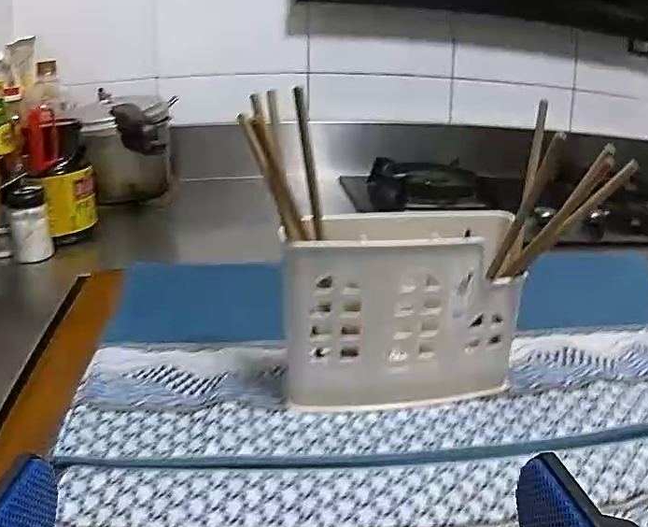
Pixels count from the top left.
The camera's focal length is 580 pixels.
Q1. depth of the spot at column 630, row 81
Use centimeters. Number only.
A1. 130

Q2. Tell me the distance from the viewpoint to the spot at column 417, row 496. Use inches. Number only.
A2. 14

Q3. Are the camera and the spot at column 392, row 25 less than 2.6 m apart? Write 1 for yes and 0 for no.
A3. 1

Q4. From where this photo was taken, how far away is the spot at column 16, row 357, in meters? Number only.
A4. 0.54

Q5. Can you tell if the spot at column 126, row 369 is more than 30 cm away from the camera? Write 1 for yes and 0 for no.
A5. 1

